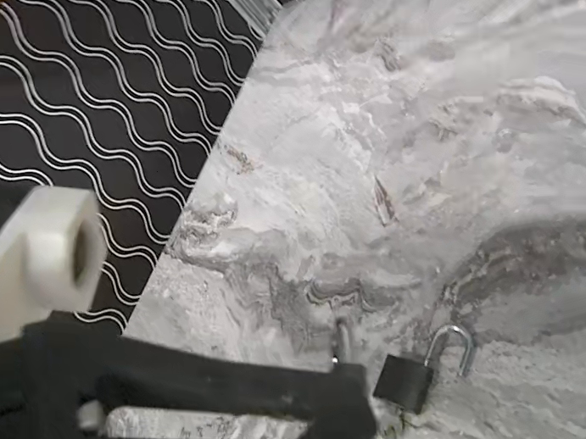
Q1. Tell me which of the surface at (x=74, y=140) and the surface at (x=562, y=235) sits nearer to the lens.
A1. the surface at (x=562, y=235)

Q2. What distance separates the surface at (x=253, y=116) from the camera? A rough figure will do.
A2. 26 in

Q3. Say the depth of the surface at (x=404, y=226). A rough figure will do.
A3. 17 in

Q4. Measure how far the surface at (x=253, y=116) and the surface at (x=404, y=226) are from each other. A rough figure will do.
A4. 12 in

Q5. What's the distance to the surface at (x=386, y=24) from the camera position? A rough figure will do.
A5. 23 in

